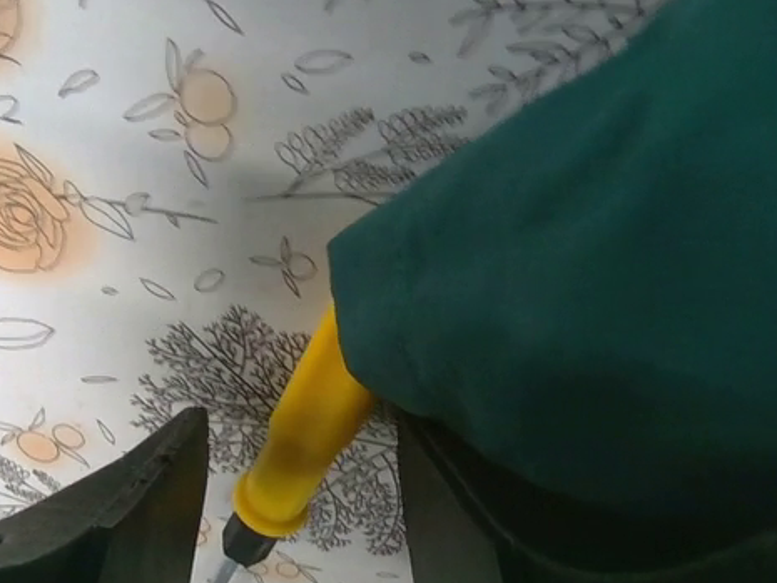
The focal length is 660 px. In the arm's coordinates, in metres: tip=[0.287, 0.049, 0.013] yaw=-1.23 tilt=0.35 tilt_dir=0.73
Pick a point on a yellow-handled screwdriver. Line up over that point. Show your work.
Yellow-handled screwdriver: at (325, 406)
Going straight down, the gripper lands at: (302, 422)
Error right in the picture ≈ 0.006 m
Error up in the picture ≈ 0.010 m
Picture right, in the arm's axes = (cos(yaw), sin(yaw)) = (cos(-1.23), sin(-1.23)) = (0.334, -0.942)
Picture up, in the arm's axes = (-sin(yaw), cos(yaw)) = (0.942, 0.334)
Move = error right · picture right + error up · picture up = 0.006 · (0.334, -0.942) + 0.010 · (0.942, 0.334) = (0.011, -0.002) m
New position = tip + move = (0.287, 0.049) + (0.011, -0.002) = (0.298, 0.047) m
Distance to move = √(0.011² + (-0.002)²) = 0.011 m
Lined up before moving (within 0.02 m)? 0.011 < 0.02, so yes
